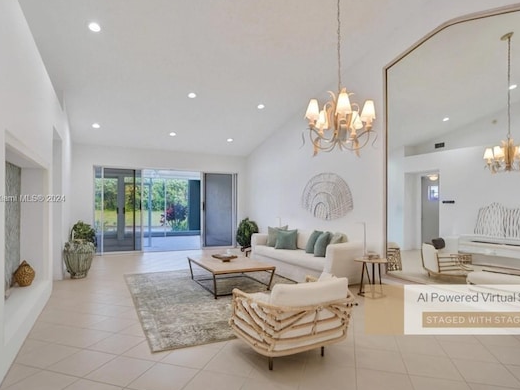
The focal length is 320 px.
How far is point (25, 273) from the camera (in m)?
3.955
